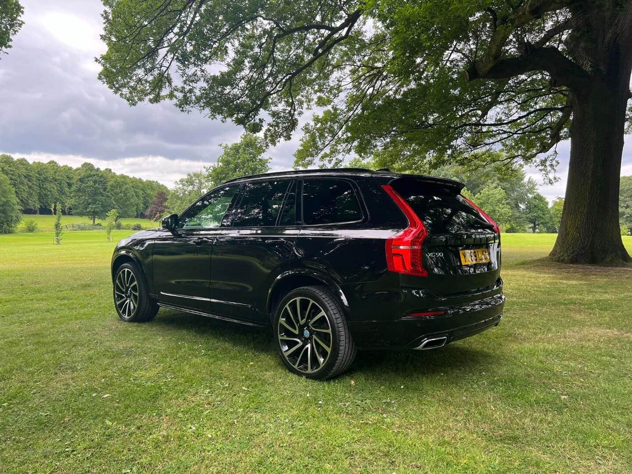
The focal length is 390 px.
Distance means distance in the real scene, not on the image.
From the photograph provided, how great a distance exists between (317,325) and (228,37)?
10.6m

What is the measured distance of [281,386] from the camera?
3127 millimetres

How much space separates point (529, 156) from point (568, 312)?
39.1 ft

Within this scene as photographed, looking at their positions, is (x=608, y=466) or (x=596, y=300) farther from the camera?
(x=596, y=300)

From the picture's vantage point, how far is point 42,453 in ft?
7.32

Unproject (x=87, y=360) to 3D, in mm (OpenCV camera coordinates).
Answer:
(-2161, 1165, 3711)

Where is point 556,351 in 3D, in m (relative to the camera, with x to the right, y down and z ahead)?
(2.40, 1.14, 3.92)

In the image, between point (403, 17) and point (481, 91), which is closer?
point (403, 17)

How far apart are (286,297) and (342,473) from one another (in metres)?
1.62

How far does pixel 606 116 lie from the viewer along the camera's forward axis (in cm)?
1026

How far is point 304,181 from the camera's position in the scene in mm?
3812

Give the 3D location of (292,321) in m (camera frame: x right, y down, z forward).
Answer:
(-0.21, 0.74, 3.44)

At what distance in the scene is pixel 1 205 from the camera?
193 feet

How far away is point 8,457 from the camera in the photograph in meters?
2.18

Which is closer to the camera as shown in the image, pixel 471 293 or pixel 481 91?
pixel 471 293

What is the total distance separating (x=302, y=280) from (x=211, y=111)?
35.2 feet

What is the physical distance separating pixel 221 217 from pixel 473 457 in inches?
128

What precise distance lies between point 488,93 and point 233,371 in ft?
39.1

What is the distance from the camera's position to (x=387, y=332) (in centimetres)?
296

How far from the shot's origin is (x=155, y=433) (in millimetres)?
2418

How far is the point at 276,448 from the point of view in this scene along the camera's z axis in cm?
228

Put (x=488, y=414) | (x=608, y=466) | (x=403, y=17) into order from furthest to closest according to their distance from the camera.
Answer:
(x=403, y=17) → (x=488, y=414) → (x=608, y=466)

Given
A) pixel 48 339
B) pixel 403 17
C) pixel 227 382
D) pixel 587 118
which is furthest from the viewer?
pixel 587 118
